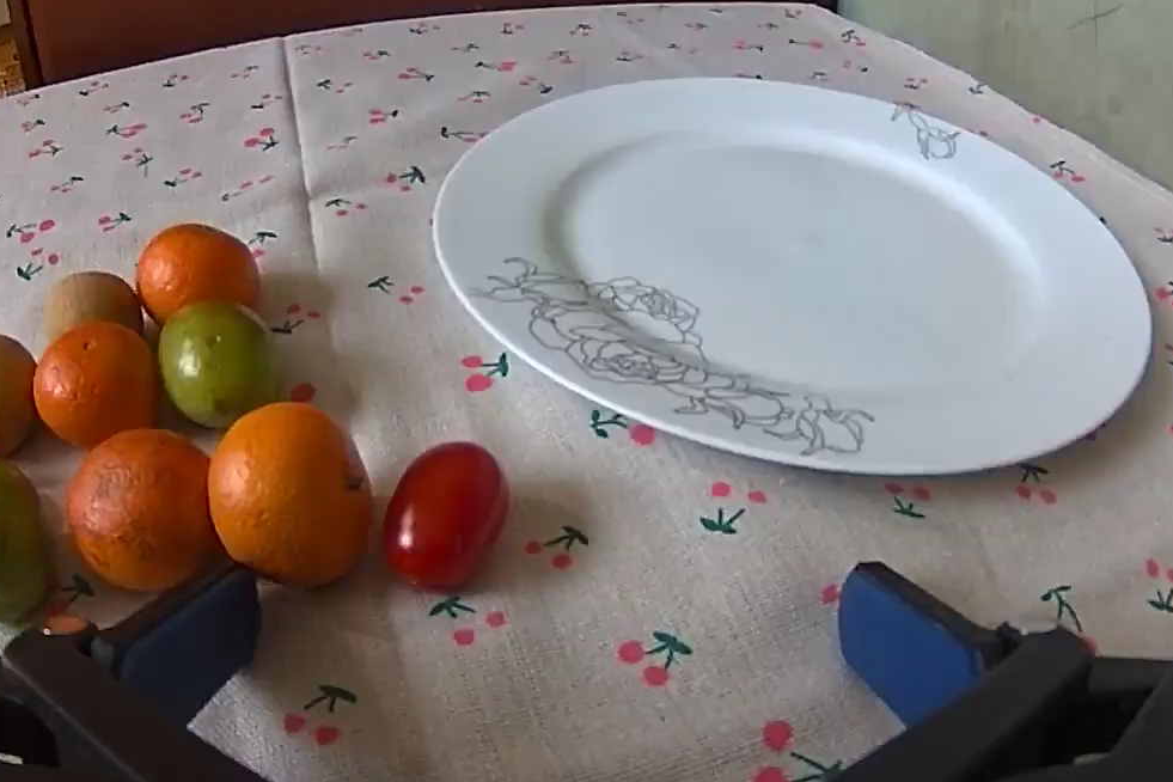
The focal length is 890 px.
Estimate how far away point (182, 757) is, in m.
0.065
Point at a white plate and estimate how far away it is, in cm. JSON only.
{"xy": [788, 274], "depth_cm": 23.3}
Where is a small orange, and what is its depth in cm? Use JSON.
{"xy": [291, 495], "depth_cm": 14.3}
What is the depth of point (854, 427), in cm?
17.3
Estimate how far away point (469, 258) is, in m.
0.218
